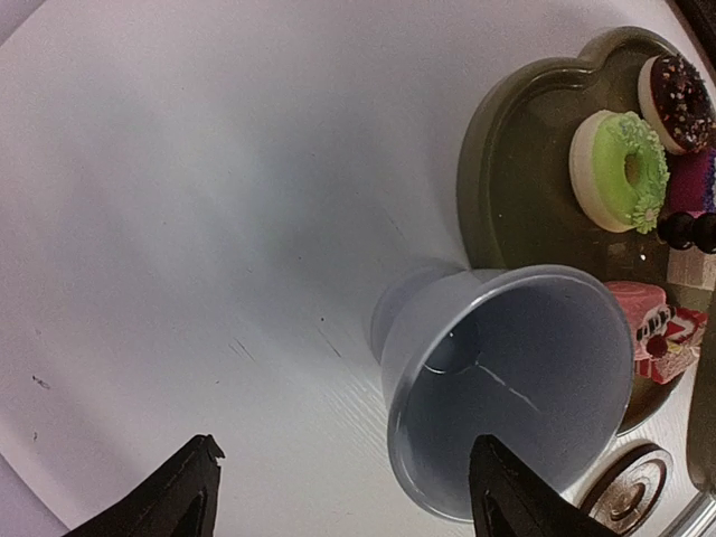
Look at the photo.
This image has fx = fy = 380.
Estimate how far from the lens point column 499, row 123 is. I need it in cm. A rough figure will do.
17cm

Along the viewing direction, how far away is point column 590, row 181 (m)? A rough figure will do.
0.17m

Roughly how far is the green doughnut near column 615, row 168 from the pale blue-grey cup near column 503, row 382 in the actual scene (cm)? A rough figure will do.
12cm

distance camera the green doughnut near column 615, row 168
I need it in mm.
161mm

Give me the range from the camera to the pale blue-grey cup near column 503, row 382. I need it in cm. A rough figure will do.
16cm

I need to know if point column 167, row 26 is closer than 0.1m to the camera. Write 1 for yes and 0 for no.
0

